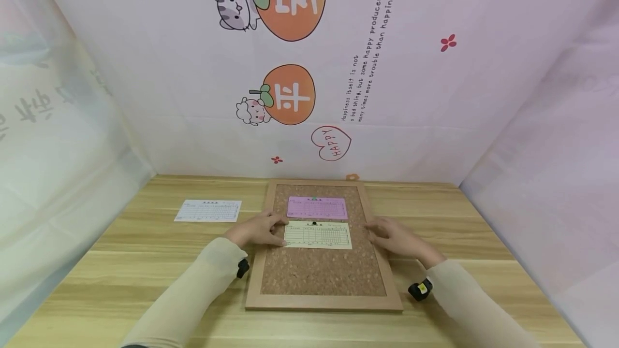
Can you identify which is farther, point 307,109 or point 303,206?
point 303,206

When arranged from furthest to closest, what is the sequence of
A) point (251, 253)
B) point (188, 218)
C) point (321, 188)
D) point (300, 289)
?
point (321, 188), point (188, 218), point (251, 253), point (300, 289)

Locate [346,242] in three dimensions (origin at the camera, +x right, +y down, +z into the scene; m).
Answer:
(0.104, 0.184, 0.554)

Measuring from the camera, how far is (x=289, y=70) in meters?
0.496

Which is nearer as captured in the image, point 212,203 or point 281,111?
point 281,111

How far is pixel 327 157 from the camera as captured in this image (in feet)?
2.250

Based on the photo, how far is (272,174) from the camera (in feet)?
2.470

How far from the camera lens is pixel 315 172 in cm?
74.4

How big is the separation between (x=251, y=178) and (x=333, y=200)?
284mm

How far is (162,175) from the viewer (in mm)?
755

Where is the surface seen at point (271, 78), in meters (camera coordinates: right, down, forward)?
(-0.070, -0.235, 0.510)

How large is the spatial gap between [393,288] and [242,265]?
1.000 feet

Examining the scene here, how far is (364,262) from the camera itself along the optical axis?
20.20 inches

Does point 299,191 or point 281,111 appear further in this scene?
point 299,191

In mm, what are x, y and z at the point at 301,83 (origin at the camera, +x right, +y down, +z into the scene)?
(-6, -224, 517)

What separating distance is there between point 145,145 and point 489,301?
85.0 cm

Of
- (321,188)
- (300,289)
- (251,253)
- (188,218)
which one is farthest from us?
(321,188)

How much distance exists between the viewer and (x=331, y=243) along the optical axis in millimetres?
548

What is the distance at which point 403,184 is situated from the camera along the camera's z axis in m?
0.754

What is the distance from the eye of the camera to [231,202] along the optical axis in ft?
2.176

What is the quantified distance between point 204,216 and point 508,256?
775 mm

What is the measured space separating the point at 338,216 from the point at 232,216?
28.6 cm

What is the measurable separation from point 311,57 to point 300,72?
40mm
